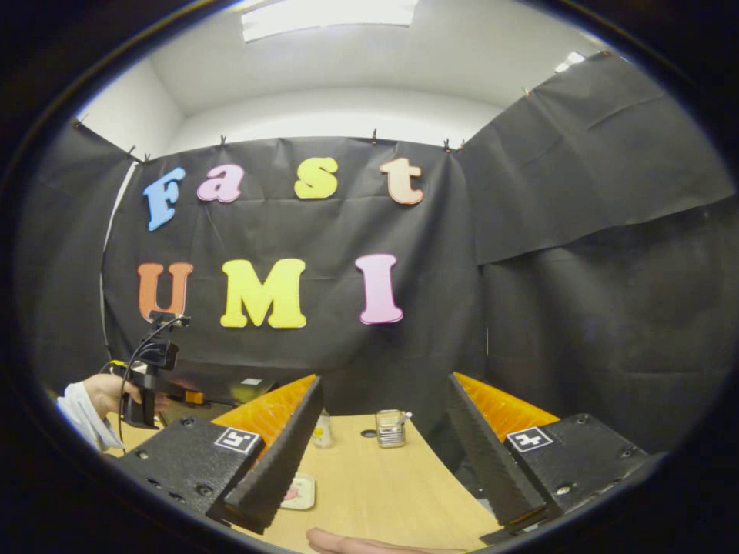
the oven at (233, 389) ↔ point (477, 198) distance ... 47.8in
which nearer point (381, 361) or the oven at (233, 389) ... The oven at (233, 389)
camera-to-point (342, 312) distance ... 36.2in
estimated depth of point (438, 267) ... 39.3in
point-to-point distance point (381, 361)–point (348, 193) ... 31.5in
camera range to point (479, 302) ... 37.9in
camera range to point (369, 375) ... 34.8in
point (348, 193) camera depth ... 40.1in
